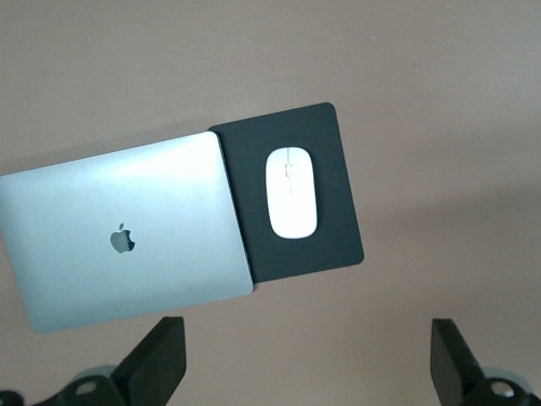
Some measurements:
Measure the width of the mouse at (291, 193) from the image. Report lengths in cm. 5.9 cm
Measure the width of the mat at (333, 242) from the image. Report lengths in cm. 14.7 cm
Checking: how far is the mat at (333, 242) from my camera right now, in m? 0.534 m
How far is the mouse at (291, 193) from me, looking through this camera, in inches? 20.0 in
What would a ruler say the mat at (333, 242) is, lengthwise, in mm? 207 mm
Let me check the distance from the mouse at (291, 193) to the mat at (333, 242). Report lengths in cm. 8.5 cm
